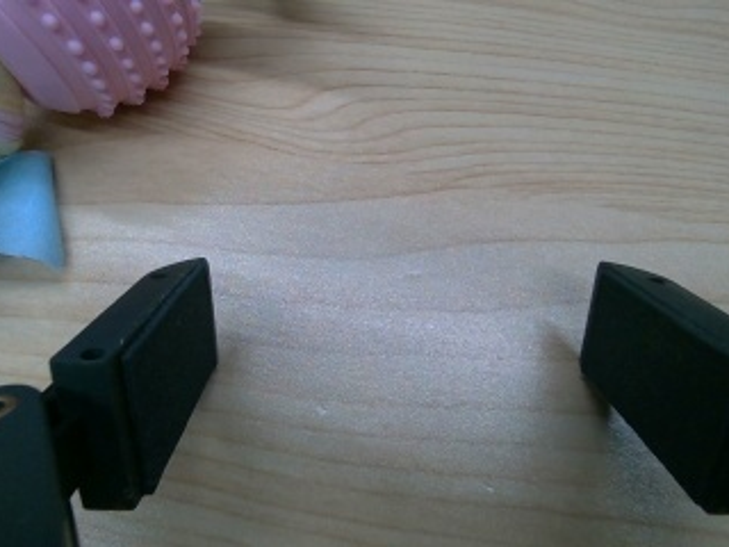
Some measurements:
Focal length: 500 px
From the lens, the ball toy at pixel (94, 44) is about 10.1 cm away.
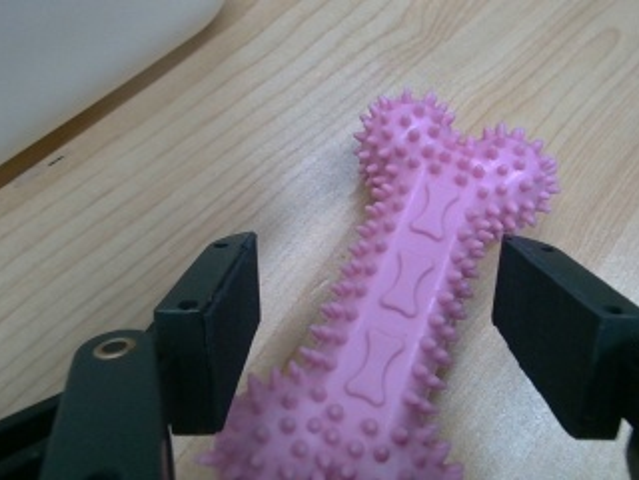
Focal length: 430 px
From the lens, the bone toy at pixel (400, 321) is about 9.7 cm away.
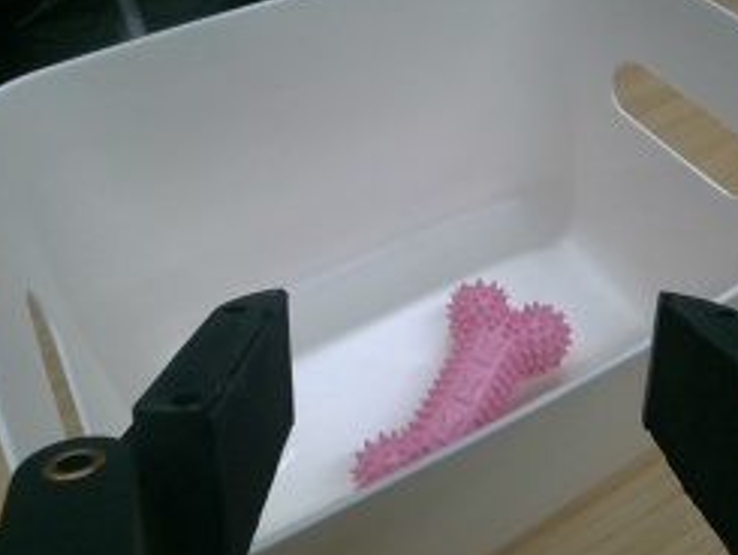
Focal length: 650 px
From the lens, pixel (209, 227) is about 29.1 cm away.
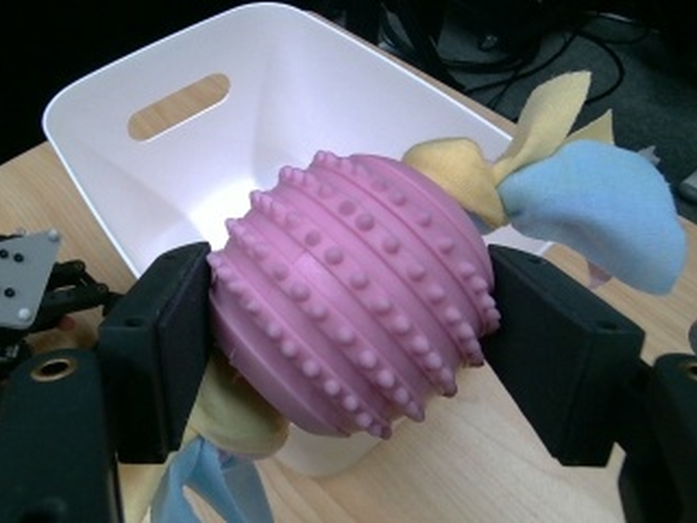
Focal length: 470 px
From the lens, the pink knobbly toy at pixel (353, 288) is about 8.5 cm away.
